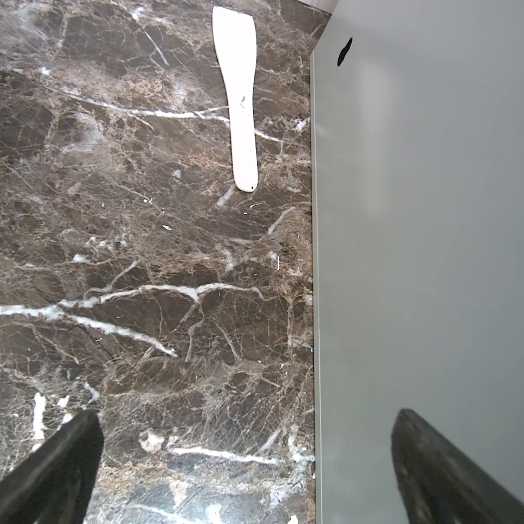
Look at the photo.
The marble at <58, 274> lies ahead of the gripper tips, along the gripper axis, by 13.0cm.
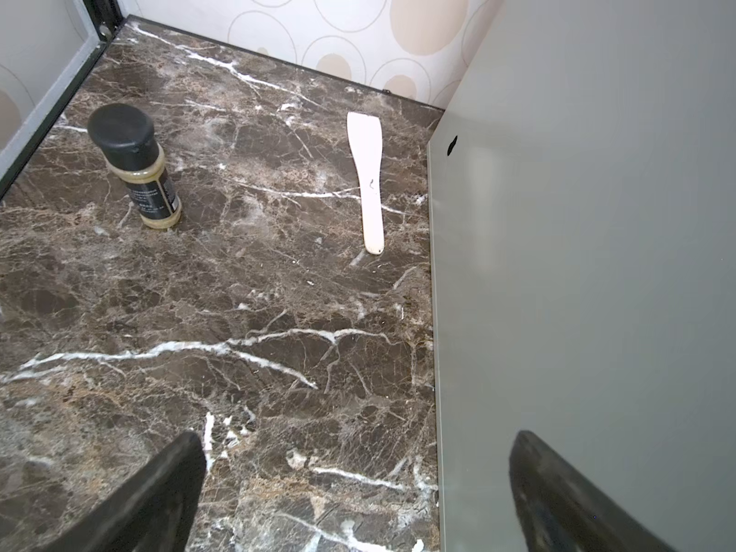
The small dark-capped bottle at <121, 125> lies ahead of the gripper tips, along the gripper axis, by 18.6cm.
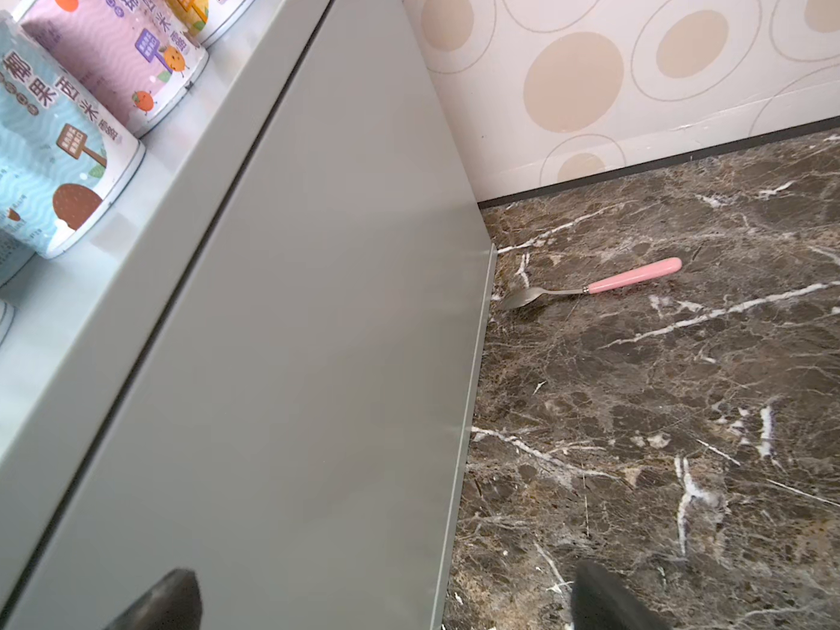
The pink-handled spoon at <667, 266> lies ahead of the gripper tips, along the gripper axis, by 32.6cm.
